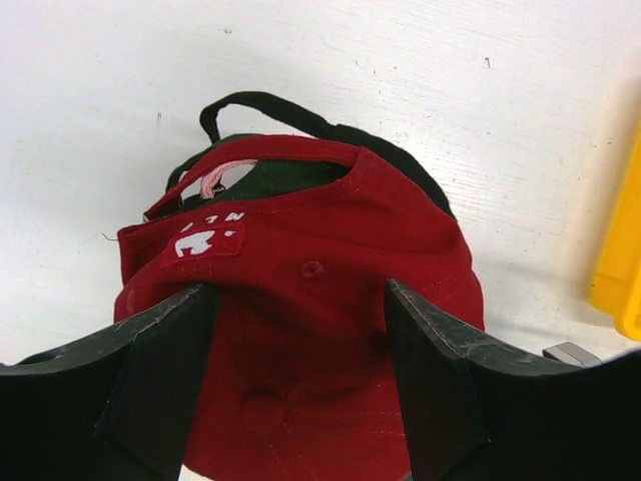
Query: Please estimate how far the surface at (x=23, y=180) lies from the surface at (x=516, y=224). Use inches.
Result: 19.1
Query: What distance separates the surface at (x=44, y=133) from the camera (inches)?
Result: 14.3
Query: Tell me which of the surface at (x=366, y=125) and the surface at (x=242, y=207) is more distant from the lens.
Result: surface at (x=366, y=125)
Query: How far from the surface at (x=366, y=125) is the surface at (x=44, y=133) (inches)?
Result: 11.9
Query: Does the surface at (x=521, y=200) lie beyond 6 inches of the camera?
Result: yes
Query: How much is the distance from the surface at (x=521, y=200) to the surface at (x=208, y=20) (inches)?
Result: 13.7
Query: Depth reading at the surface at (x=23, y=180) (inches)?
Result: 14.5
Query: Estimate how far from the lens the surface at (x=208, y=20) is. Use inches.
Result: 14.0
